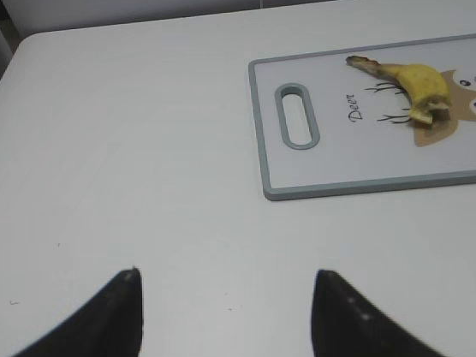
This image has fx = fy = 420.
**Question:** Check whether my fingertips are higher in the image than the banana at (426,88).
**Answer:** No.

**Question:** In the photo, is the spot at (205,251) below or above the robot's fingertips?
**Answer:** In the photo, the spot at (205,251) is above the robot's fingertips.

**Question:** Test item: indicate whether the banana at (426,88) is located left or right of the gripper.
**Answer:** Right, judging by the image.

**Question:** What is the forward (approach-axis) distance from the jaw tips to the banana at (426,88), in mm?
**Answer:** 354 millimetres or so.

